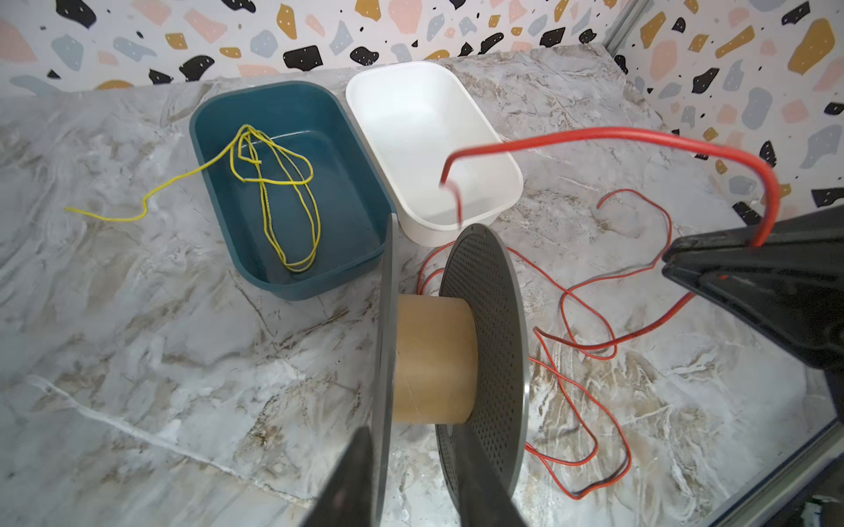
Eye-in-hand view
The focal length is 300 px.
To get to the blue tub @ (294,110), must the cardboard core move right or left in the picture?
Answer:
Left
Please say whether the spool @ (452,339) appears left or right of the blue tub @ (294,110) in the photo.
Answer:
Right
For reaching the blue tub @ (294,110), does the spool go up or down in the picture?
Answer:
Up
To be placed on the cardboard core, does the blue tub @ (294,110) have to go down or up in the frame?
Answer:
Down
do the fingertips undershoot the blue tub @ (294,110) when the gripper goes 20 centimetres forward?
Answer:
Yes
